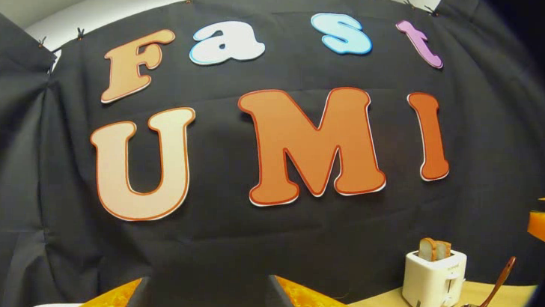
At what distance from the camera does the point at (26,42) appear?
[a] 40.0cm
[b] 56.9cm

a

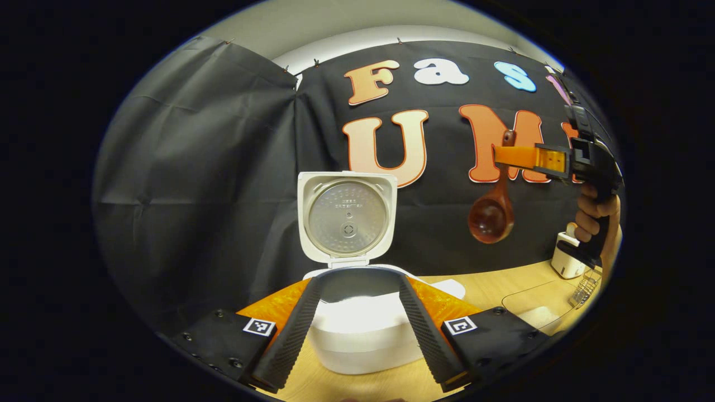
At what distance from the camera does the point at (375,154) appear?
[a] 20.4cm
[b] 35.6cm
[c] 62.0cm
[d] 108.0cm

c

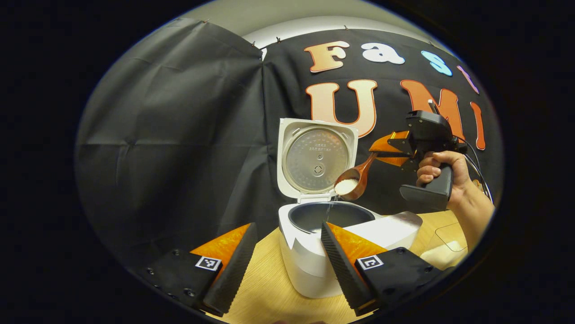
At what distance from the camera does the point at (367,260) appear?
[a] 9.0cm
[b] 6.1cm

b

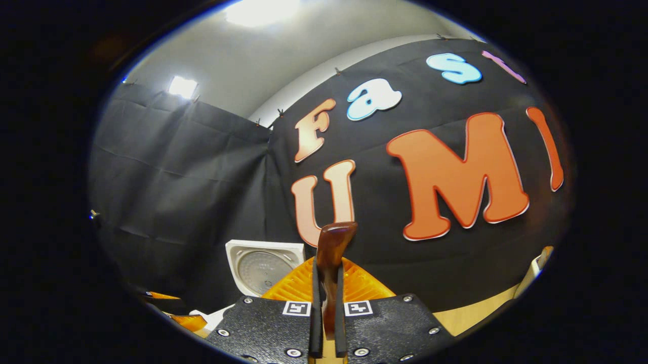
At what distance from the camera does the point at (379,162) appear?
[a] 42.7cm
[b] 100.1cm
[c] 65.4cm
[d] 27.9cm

a

